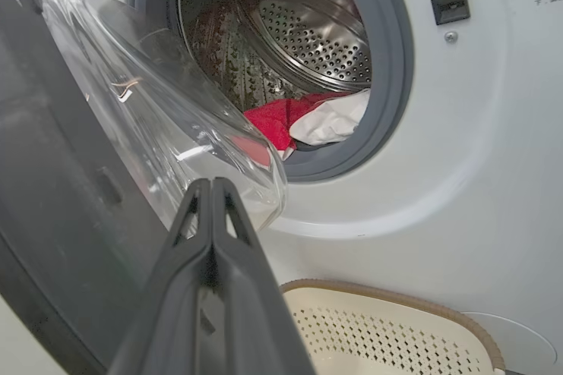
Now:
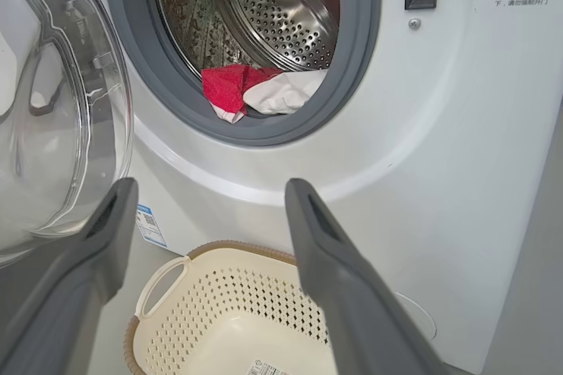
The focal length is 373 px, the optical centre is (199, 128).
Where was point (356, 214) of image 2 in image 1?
[436, 239]
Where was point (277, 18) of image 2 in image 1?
[312, 41]
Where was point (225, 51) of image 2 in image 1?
[265, 84]
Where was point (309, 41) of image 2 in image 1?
[350, 56]
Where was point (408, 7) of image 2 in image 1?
[440, 22]
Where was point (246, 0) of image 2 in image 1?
[277, 30]
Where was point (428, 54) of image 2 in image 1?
[475, 64]
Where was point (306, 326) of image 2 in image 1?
[407, 364]
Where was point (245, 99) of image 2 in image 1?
[292, 133]
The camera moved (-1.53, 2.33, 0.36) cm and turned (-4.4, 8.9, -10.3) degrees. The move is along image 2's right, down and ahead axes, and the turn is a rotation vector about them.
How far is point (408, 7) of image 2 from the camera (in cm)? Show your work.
Same point in image 1: (440, 22)
Lens distortion: small
Corrected for the turn = (440, 22) rotated by (4.4, -8.9, 10.3) degrees = (385, 38)
Disparity in y = 38 - 7 = 31 px
Pixels from centre = 38 - 128 = -90 px
Depth = (focal length × move down - pixels from centre × move ahead) / disparity = (373 × 2.33 - (-90) × 0.36) / 31 = (869.09 - (-32.4)) / 31 = 901.49 / 31 = 29.1 cm
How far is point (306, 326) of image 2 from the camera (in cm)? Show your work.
Same point in image 1: (407, 364)
Lens distortion: too large to triangulate
Depth ≈ 51.5 cm
